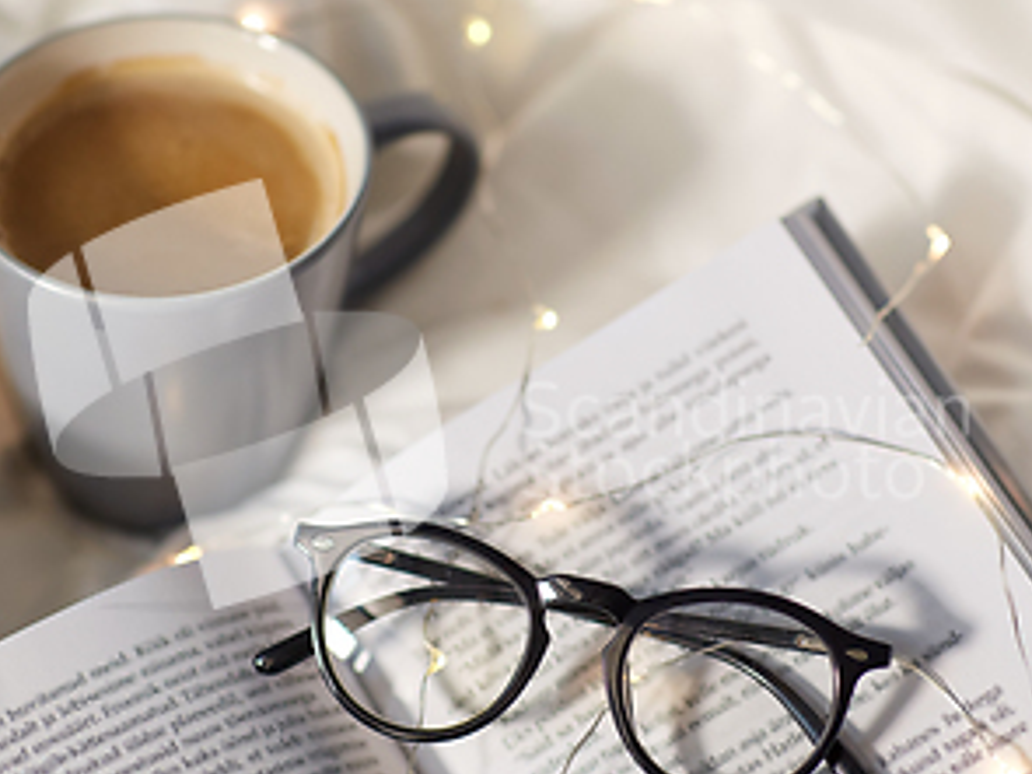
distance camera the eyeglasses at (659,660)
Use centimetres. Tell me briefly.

Looking through the camera, the eyeglasses at (659,660) is about 39.3 centimetres away.

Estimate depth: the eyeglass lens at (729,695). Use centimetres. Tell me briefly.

From the viewpoint of this photo, the eyeglass lens at (729,695) is 39.2 centimetres away.

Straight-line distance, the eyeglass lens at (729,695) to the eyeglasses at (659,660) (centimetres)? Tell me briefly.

The Euclidean distance from the eyeglass lens at (729,695) to the eyeglasses at (659,660) measures 1.7 centimetres.

